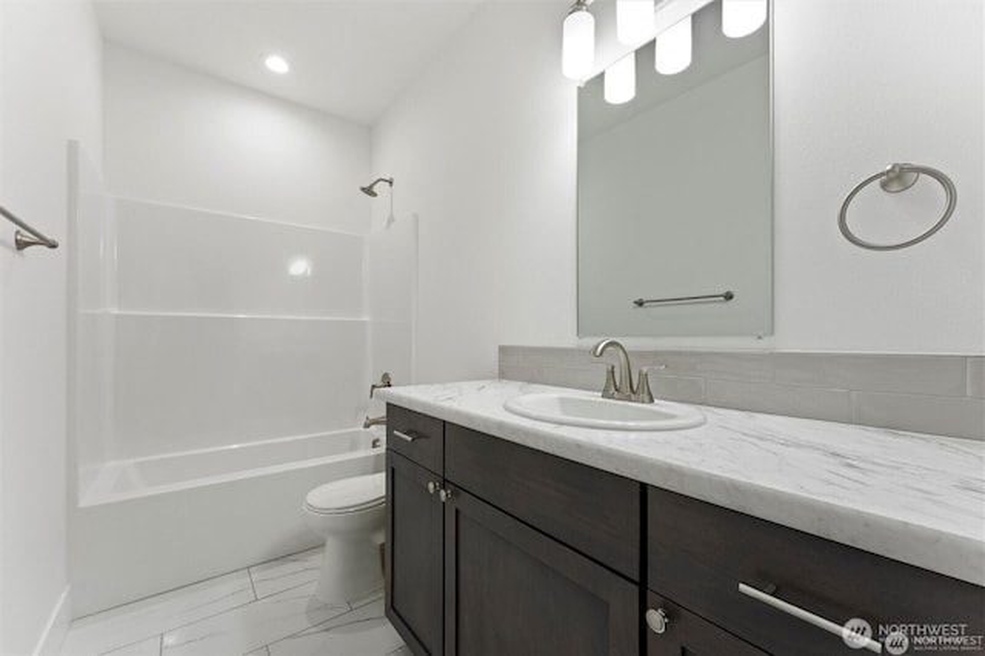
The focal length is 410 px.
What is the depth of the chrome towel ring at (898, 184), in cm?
79.3
